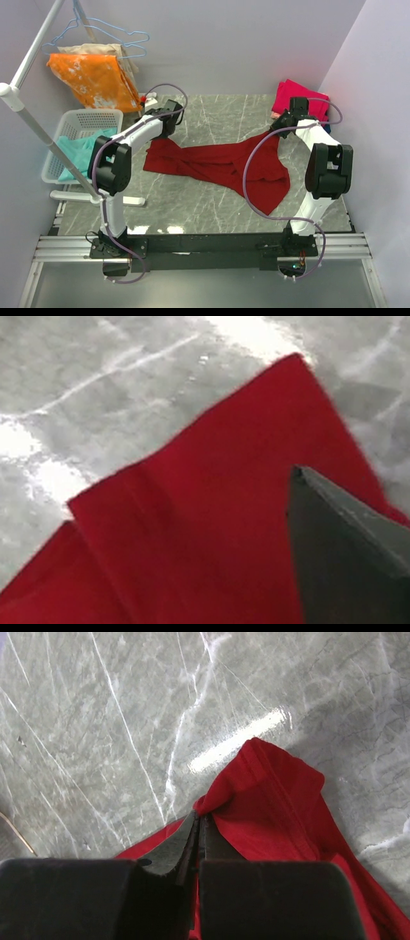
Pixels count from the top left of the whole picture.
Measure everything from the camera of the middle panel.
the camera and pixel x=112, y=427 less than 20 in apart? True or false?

True

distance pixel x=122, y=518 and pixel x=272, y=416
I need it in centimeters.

I'd say 6.8 cm.

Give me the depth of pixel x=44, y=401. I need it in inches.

That's 9.4 in.

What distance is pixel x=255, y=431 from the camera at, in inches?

It's about 8.6 in away.

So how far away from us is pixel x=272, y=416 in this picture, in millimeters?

It's about 217 mm away.

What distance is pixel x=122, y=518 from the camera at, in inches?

Approximately 9.1 in.

